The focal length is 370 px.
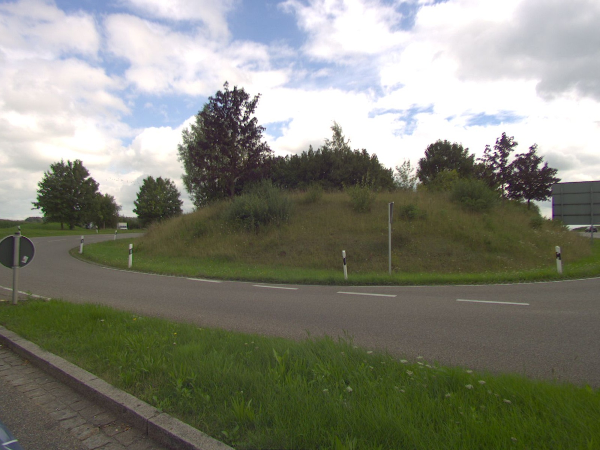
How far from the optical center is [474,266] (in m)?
17.2

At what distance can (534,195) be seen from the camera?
4680 centimetres

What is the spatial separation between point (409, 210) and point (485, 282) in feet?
30.0

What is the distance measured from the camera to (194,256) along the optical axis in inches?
760

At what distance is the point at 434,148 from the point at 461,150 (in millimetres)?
3246

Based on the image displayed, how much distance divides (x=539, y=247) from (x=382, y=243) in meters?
10.1

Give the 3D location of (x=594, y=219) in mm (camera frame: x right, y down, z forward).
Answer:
(26600, -515, 35687)

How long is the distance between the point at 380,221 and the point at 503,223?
8.08m

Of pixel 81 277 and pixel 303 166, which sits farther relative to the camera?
pixel 303 166

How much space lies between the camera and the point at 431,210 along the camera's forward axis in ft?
73.4

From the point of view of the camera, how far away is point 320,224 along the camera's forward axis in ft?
66.1

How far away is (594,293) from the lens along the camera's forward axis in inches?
386

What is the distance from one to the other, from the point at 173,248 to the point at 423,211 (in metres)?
14.7

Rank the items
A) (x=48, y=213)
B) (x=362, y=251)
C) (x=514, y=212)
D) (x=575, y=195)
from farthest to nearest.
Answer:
(x=48, y=213) > (x=575, y=195) > (x=514, y=212) > (x=362, y=251)

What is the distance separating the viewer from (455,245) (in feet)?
61.7

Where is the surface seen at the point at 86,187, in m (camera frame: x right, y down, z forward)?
(-33.49, -5.77, 56.64)

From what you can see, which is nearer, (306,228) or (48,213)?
(306,228)

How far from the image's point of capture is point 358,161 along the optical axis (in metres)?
33.0

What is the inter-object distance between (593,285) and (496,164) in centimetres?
2330

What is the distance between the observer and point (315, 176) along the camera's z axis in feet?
103

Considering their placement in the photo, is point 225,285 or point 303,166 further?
point 303,166

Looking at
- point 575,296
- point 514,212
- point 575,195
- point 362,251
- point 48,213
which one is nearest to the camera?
point 575,296

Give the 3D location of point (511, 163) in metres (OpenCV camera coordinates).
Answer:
(16.53, -4.68, 30.47)
